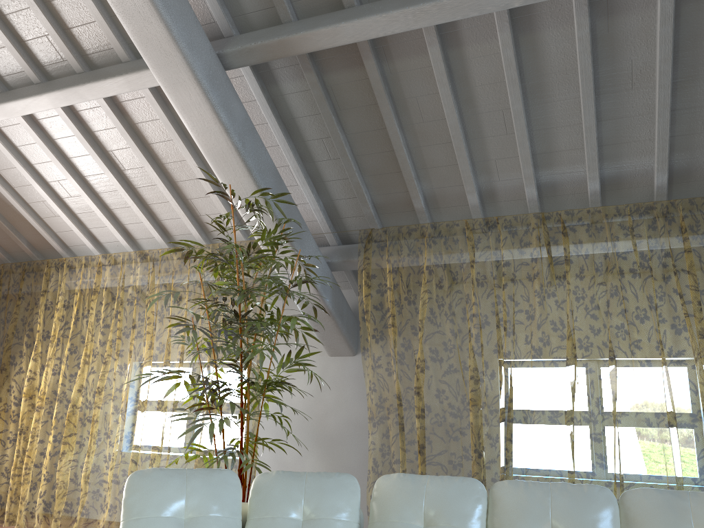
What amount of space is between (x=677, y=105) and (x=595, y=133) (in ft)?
1.61

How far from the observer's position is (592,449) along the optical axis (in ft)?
30.3

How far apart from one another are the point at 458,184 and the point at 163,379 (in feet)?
8.27

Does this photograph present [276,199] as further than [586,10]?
Yes

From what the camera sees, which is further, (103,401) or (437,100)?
(103,401)

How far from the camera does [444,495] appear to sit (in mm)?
2432

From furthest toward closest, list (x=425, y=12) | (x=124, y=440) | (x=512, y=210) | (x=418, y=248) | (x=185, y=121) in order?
(x=124, y=440) > (x=418, y=248) > (x=512, y=210) > (x=185, y=121) > (x=425, y=12)

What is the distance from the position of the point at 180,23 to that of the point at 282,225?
156 centimetres

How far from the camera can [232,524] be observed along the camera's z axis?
249cm

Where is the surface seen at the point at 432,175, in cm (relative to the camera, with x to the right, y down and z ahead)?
(60, -67, 460)

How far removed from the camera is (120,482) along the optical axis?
1321 cm

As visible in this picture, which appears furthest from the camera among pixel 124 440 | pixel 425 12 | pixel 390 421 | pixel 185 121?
pixel 124 440

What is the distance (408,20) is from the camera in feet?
11.3

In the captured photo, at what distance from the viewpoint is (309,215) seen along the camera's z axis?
17.1 ft

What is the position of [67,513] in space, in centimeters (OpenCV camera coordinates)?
(-631, 552, 1350)

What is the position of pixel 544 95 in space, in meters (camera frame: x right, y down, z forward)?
(1.24, -1.08, 3.91)

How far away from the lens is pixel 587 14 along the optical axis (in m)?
3.42

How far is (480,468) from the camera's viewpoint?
1426 cm

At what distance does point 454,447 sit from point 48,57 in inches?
327

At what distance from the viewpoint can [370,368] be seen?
1001 centimetres

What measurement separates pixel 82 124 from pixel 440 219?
3.00 meters

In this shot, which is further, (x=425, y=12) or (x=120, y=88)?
(x=120, y=88)

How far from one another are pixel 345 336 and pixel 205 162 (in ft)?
6.35
